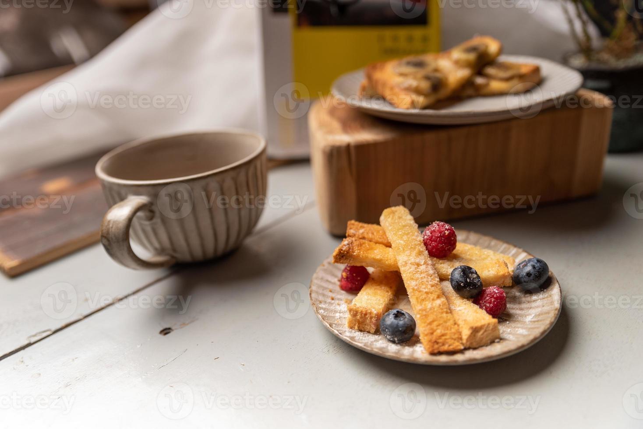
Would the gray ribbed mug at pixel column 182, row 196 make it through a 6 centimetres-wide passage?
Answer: Nope.
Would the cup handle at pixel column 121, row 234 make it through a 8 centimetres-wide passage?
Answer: Yep.
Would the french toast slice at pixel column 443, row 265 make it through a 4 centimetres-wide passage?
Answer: Yep.
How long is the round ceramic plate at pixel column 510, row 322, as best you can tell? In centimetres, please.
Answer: 13 centimetres.
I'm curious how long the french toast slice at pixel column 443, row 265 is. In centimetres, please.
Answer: 10 centimetres.
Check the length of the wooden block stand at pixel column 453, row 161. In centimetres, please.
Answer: 21 centimetres.
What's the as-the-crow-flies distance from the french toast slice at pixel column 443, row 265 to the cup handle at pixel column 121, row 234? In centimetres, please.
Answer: 19 centimetres.
